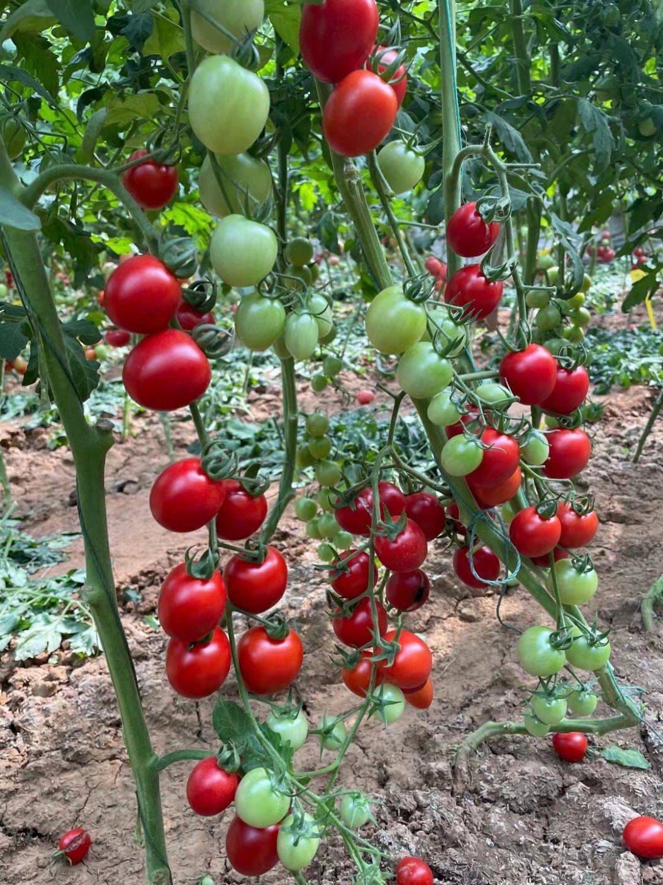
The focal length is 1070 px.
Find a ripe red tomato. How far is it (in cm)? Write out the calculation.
Position in the image: (166, 371)
Edges: (123, 381), (209, 361)
Span in pixels = sqrt((209 - 123)**2 + (381 - 361)**2) = 88 px
True span ~ 3.9 cm
Distance from the camera = focal length * true span / span in pixels = 1070 * 3.9 / 88 = 47.4 cm
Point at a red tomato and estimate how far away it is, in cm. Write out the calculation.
Position in the image: (358, 113)
Edges: (349, 156), (368, 71)
Span in pixels = sqrt((368 - 349)**2 + (156 - 71)**2) = 87 px
True span ~ 3.9 cm
Distance from the camera = focal length * true span / span in pixels = 1070 * 3.9 / 87 = 48.0 cm
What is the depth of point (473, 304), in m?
0.56
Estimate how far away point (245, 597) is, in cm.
54.6
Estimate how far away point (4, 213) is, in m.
0.46
